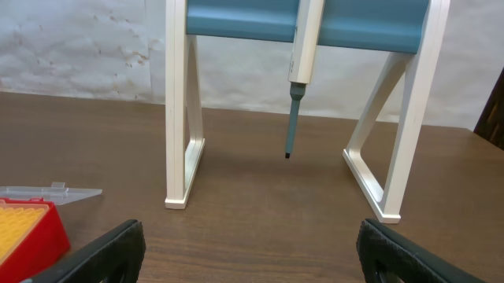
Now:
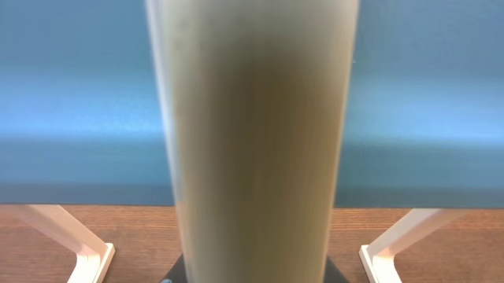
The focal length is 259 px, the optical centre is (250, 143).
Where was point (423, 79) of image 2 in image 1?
[355, 16]
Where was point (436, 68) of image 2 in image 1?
[358, 14]
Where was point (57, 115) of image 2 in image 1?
[271, 18]
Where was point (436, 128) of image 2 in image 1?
[358, 28]
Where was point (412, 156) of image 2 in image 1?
[352, 35]
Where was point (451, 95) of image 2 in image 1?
[361, 20]
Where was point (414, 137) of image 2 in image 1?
[353, 30]
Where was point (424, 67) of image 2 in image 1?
[355, 13]
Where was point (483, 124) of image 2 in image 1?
[369, 28]
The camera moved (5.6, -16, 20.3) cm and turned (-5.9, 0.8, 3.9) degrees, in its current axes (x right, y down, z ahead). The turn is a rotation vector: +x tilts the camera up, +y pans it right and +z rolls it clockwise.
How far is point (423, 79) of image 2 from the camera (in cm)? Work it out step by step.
In image 1: (355, 16)
Lens distortion: small
Without the rotation = (355, 16) rotated by (5.9, -0.8, -3.9) degrees = (347, -25)
Disparity in y = -25 − 79 = -104 px
Pixels from centre = -25 − 143 = -168 px
Depth = (focal length × move down − pixels from centre × move ahead) / disparity = (259 × (-16) − (-168) × 20.3) / (-104) = (-4144 − (-3410.4)) / (-104) = -733.6 / (-104) = 7.1 cm
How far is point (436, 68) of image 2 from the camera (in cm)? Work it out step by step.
In image 1: (358, 14)
Lens distortion: small
Without the rotation = (358, 14) rotated by (5.9, -0.8, -3.9) degrees = (350, -28)
Disparity in y = -28 − 68 = -96 px
Pixels from centre = -28 − 143 = -171 px
Depth = (focal length × move down − pixels from centre × move ahead) / disparity = (259 × (-16) − (-171) × 20.3) / (-96) = (-4144 − (-3471.3)) / (-96) = -672.7 / (-96) = 7.0 cm
